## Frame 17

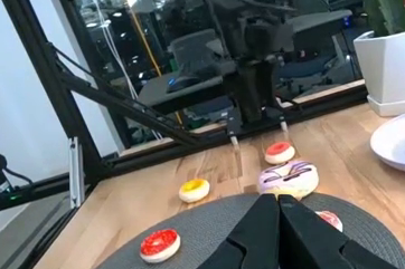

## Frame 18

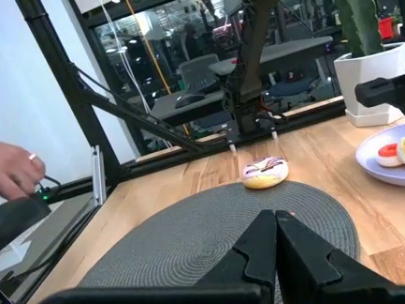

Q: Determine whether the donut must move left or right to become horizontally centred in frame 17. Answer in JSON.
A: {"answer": "left"}
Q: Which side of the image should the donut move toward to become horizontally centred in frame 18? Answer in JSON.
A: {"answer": "left"}
